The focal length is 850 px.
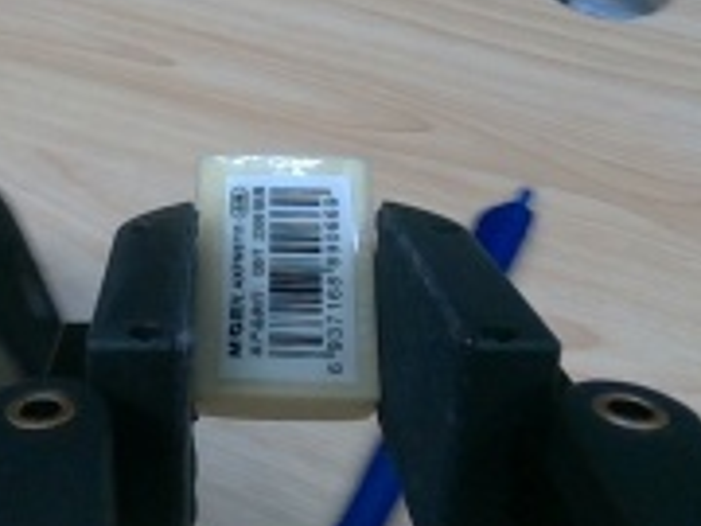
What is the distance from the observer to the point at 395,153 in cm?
29.3

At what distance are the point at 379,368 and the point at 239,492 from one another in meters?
0.137

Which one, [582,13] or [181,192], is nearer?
[181,192]

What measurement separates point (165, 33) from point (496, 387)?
27.8cm

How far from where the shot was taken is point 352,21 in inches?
13.01

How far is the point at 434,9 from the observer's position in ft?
1.103

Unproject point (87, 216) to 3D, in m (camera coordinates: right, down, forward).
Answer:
(-0.087, -0.015, 0.270)

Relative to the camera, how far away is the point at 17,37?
0.317 meters

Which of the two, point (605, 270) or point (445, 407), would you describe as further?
point (605, 270)

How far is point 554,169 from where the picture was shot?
29.3cm

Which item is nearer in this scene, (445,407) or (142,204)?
(445,407)

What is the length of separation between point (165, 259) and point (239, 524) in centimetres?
14.6

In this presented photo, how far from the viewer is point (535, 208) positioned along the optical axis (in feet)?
0.928

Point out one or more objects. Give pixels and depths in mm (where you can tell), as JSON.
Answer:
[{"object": "pale eraser", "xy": [282, 286], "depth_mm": 101}, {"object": "blue pen", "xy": [391, 457]}]

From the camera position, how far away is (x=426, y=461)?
8.3cm

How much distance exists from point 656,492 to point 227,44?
281 mm

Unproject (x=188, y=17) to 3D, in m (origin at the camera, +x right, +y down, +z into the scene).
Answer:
(-0.064, -0.098, 0.329)

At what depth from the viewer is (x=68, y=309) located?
0.249m
